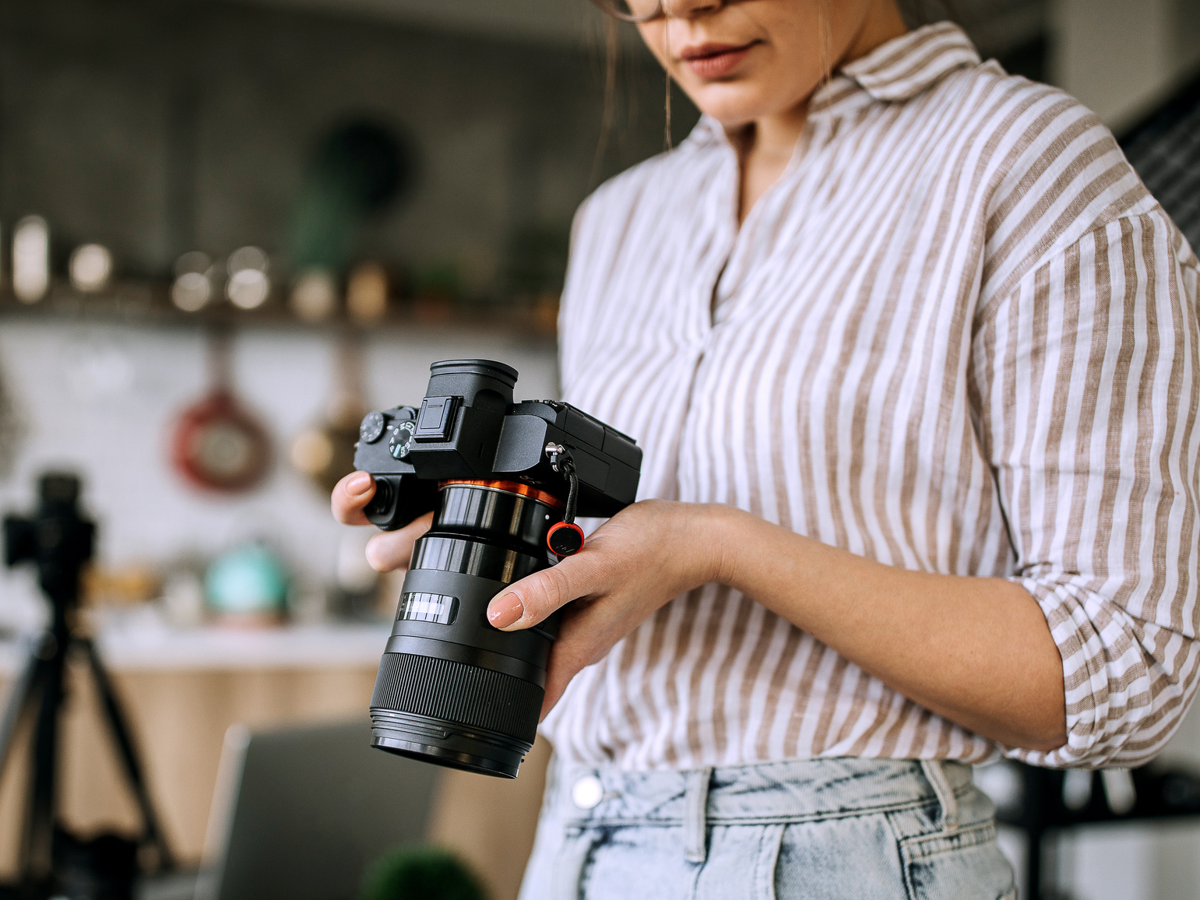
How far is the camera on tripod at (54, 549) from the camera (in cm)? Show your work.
Edges: (57, 472), (57, 608)
Actual span ≈ 15.7 cm
Span in the image = 608 - 472 = 136 px
Focal length ≈ 1200 px
Distance from the camera = focal length * actual span / span in the image = 1200 * 15.7 / 136 = 138.5 cm
